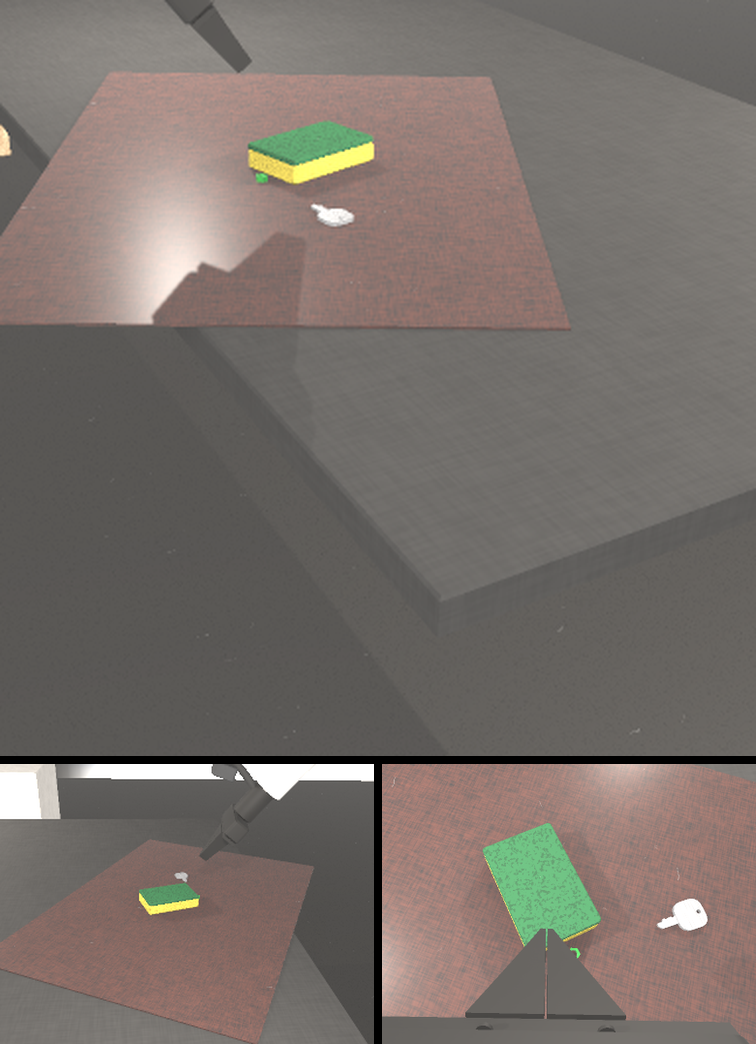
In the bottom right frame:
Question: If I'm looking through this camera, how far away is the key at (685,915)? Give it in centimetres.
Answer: 26.9 centimetres from the camera.

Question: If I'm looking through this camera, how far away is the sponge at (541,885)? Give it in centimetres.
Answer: 24.0 centimetres from the camera.

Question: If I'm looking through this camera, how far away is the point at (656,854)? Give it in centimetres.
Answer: 28.8 centimetres from the camera.

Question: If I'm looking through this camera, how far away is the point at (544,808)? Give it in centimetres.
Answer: 29.1 centimetres from the camera.

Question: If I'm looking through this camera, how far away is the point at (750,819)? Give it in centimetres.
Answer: 31.1 centimetres from the camera.

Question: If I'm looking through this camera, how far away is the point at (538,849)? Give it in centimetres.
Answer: 25.0 centimetres from the camera.

